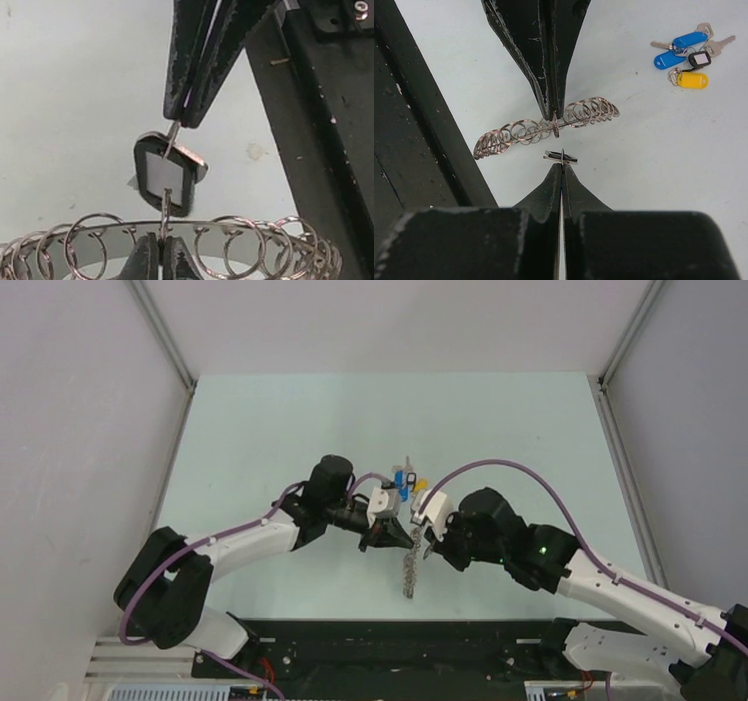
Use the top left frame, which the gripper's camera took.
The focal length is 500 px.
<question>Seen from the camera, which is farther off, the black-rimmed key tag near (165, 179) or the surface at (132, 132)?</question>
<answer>Of the black-rimmed key tag near (165, 179) and the surface at (132, 132), the one farther from the camera is the surface at (132, 132).</answer>
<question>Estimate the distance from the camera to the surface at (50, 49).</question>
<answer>Along the camera's viewing axis, the surface at (50, 49) is 35.6 cm out.</answer>
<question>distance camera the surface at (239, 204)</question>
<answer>Along the camera's viewing axis, the surface at (239, 204) is 30.8 cm out.</answer>
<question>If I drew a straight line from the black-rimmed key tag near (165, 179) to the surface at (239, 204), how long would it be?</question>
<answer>The Euclidean distance from the black-rimmed key tag near (165, 179) to the surface at (239, 204) measures 16.9 cm.</answer>
